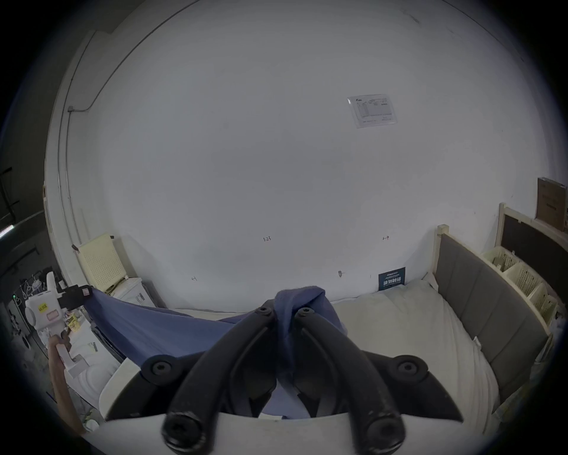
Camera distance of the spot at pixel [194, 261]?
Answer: It's 1.014 m away.
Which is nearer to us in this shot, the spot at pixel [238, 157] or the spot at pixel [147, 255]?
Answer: The spot at pixel [238, 157] is nearer the lens.
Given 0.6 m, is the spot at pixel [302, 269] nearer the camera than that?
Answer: no
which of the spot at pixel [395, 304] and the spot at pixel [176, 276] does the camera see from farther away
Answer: The spot at pixel [176, 276], by depth.
